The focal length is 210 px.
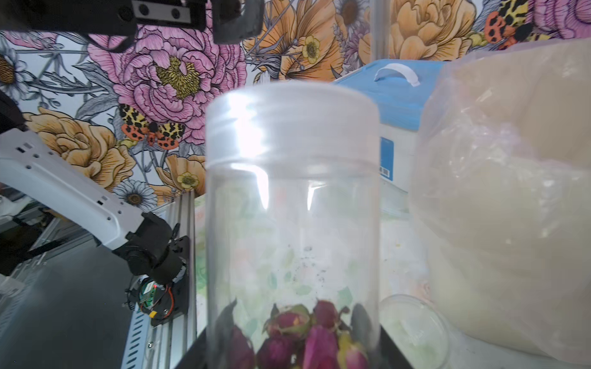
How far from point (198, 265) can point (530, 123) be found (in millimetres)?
586

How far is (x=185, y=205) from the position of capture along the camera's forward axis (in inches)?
25.55

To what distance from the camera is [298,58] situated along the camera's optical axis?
2.098 ft

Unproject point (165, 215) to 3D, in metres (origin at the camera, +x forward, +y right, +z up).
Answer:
(0.639, -0.396, -0.088)

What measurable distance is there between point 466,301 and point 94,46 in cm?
77.8

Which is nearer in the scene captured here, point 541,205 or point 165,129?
point 541,205

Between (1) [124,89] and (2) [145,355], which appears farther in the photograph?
(1) [124,89]

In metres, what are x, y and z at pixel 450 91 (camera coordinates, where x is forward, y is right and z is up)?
(0.205, 0.144, 0.080)

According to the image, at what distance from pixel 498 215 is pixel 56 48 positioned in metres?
0.75

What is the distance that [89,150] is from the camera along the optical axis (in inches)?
21.34

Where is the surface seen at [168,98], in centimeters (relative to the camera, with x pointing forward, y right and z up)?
(55.8, -33.1, 20.7)

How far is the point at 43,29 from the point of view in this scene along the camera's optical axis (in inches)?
4.76

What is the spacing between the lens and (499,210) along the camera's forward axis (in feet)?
0.43

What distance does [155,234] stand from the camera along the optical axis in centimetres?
38.2

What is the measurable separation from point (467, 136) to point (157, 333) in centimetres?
51.7

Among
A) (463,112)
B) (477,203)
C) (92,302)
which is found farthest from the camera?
(92,302)

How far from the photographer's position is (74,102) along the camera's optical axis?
0.49 m

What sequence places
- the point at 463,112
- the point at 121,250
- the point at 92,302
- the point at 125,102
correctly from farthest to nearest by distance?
the point at 125,102, the point at 92,302, the point at 121,250, the point at 463,112

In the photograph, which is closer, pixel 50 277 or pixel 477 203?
pixel 477 203

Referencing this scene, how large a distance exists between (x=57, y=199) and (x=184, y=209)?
1.127 ft

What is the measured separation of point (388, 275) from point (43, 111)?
79.8 centimetres

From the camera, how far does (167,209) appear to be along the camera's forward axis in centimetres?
65.9

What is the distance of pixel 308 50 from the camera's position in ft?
2.10
